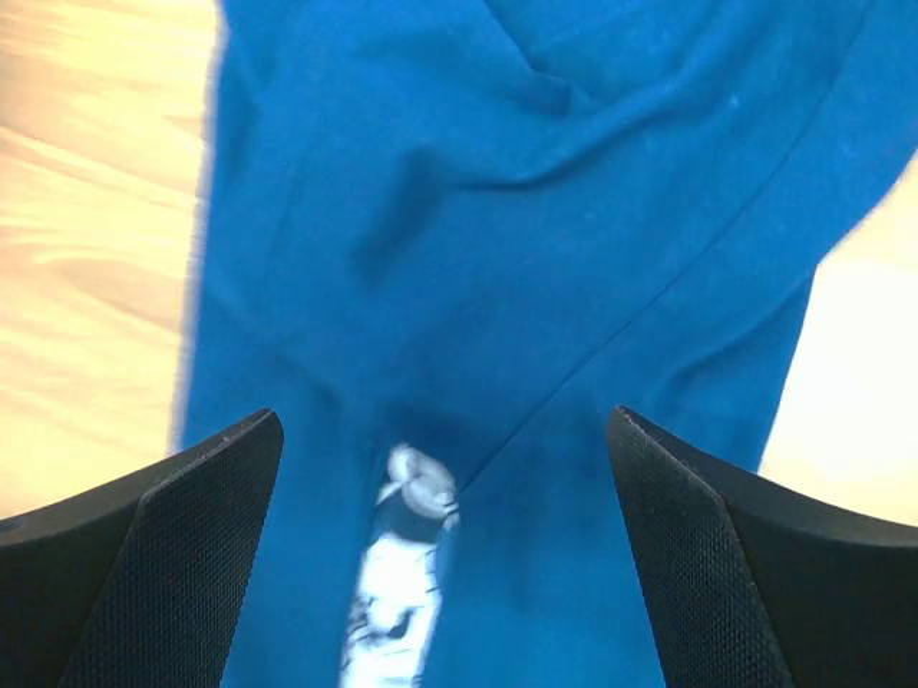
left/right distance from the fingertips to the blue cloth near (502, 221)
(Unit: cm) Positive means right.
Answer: +2
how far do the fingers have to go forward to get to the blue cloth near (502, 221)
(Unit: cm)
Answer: 8
